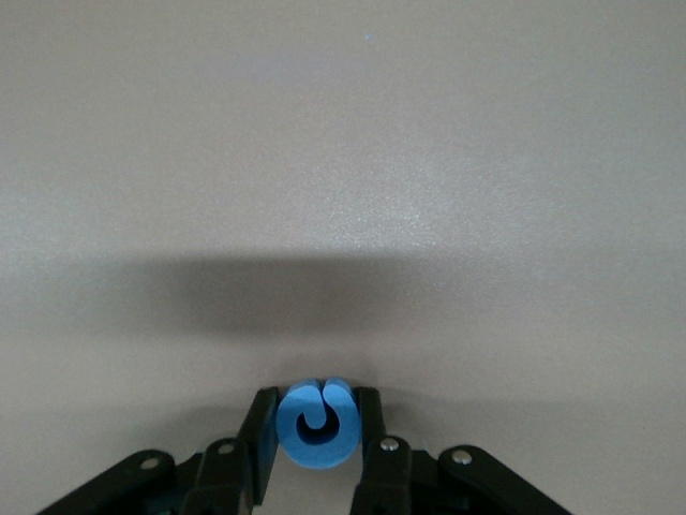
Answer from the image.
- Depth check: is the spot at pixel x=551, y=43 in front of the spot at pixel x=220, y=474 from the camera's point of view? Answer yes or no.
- no
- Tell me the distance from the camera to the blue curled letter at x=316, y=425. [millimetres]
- about 148 mm
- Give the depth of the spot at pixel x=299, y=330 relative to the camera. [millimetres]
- about 157 mm
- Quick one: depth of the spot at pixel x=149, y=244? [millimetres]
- about 157 mm
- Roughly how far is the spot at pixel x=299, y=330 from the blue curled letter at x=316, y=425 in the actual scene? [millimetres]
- about 34 mm
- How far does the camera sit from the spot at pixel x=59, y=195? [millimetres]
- about 158 mm
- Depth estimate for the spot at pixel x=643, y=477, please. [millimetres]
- about 156 mm
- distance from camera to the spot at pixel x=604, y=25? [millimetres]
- about 154 mm
